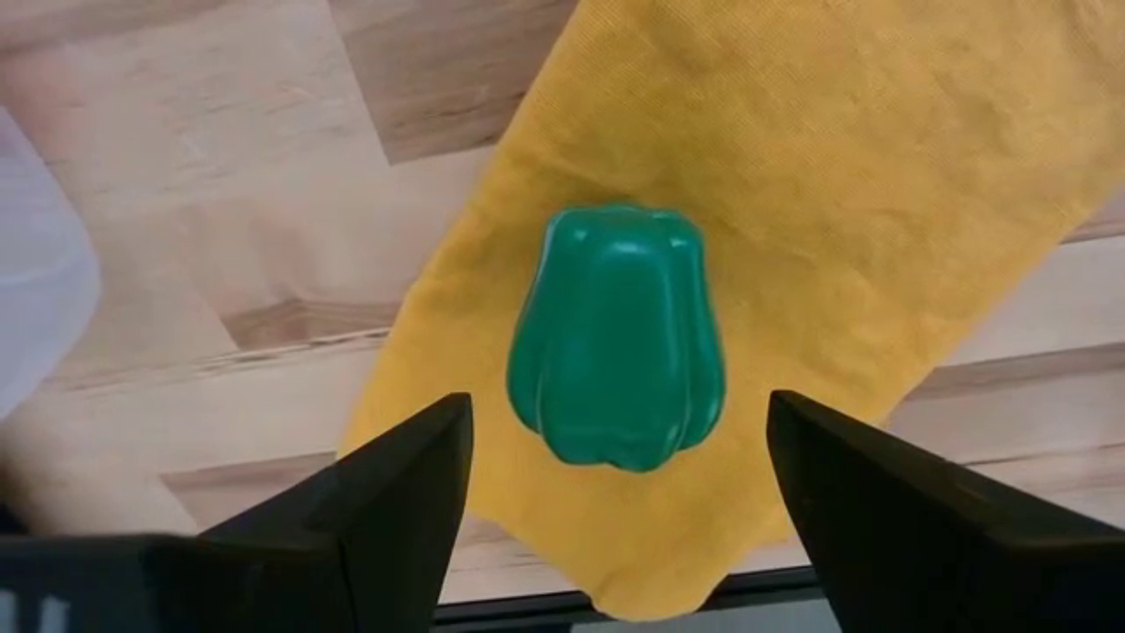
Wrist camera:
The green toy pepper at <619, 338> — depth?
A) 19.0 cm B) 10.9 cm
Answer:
B
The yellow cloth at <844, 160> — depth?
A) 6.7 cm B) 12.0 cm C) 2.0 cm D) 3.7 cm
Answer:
B
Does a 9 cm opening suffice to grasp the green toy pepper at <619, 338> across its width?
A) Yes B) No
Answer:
A
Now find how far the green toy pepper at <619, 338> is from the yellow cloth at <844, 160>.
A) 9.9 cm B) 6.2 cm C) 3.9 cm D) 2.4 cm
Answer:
B
